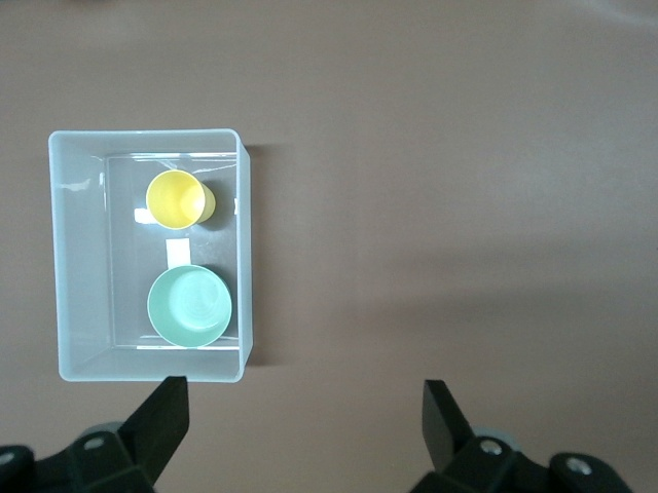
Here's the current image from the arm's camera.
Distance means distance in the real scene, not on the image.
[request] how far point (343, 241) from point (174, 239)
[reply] Approximately 25.7 cm
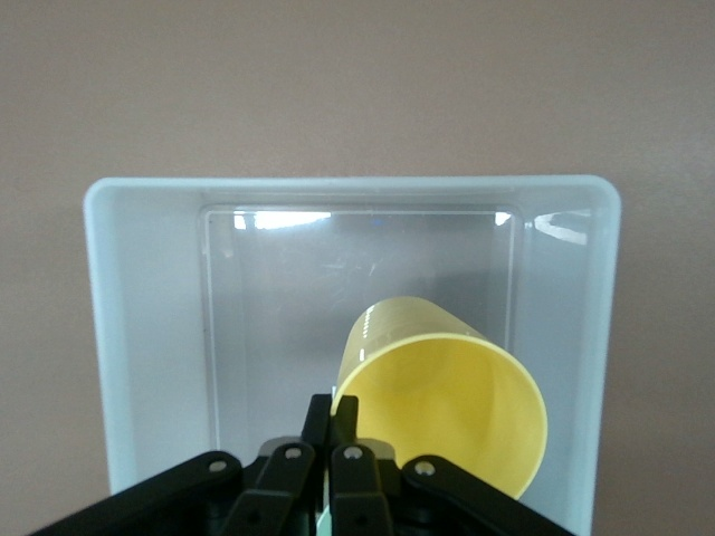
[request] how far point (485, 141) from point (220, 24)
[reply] Approximately 19.3 cm
